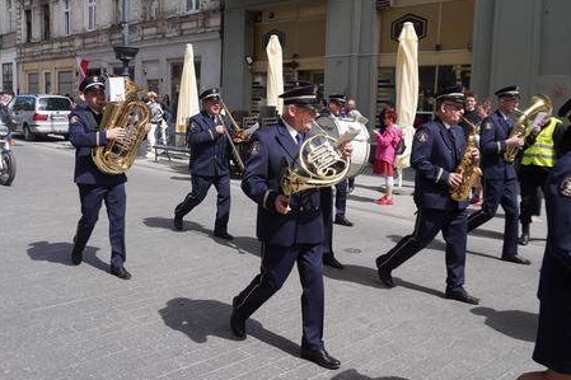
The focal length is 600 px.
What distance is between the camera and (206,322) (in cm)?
488

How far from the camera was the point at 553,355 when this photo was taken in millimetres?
2837

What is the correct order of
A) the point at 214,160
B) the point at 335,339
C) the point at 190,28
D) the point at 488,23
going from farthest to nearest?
the point at 190,28
the point at 488,23
the point at 214,160
the point at 335,339

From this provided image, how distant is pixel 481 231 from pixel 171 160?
412 inches

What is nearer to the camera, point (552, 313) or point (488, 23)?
point (552, 313)

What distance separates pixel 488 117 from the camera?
7.35 metres

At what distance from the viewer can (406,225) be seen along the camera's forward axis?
929 centimetres

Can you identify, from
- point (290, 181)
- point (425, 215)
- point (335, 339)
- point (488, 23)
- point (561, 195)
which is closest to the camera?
point (561, 195)

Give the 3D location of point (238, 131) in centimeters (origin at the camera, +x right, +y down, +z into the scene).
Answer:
(-91, -114, 1153)

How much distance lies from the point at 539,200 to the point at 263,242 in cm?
533

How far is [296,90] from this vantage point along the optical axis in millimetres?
3973

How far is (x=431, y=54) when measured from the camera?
1615cm

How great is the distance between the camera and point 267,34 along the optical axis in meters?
20.5

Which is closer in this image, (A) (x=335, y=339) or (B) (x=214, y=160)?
(A) (x=335, y=339)

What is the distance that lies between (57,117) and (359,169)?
19918mm

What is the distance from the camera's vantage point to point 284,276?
4190mm

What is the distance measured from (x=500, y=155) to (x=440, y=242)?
1497 millimetres

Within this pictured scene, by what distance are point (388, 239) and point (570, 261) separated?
5.63 m

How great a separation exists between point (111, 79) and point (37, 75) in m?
33.3

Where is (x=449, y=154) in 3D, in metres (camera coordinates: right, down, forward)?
(1.53, -0.34, 5.68)

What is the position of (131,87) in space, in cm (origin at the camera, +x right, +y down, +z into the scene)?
(-155, -104, 592)

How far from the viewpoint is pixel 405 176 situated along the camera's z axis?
1472 cm

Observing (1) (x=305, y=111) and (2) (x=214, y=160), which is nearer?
(1) (x=305, y=111)
